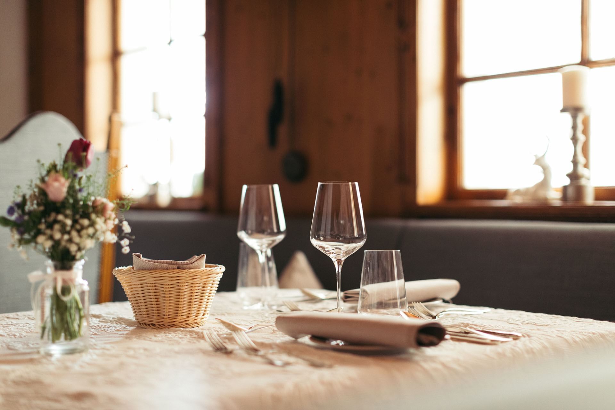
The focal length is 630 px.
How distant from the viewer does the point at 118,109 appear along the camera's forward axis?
4.82m

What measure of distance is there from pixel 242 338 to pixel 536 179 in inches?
75.3

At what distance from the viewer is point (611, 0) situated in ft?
7.35

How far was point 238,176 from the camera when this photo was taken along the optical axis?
11.7 ft

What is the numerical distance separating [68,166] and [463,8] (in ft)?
7.48

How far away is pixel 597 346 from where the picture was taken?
3.05 ft

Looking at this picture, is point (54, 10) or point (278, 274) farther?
point (54, 10)

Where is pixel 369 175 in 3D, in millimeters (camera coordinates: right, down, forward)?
(279, -134, 2871)

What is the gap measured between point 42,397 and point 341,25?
2.60m

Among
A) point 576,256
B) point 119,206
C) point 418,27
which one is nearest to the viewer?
point 119,206

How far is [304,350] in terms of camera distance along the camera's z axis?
831 millimetres

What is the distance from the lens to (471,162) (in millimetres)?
2725

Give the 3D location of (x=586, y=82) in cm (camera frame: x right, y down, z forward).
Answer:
(92, -41, 210)

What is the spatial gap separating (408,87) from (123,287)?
192cm

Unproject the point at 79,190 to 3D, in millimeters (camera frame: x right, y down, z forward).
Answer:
(-309, -20, 862)

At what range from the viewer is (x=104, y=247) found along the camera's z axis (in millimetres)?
2283

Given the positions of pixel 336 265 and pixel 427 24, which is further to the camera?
pixel 427 24

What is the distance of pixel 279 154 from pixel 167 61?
1.50 metres

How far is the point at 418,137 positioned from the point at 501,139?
333 mm

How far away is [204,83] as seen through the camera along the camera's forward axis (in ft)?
13.2

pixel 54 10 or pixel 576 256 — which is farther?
pixel 54 10

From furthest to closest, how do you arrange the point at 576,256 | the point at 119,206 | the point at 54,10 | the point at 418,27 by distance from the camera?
the point at 54,10 → the point at 418,27 → the point at 576,256 → the point at 119,206

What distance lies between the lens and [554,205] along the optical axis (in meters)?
2.12
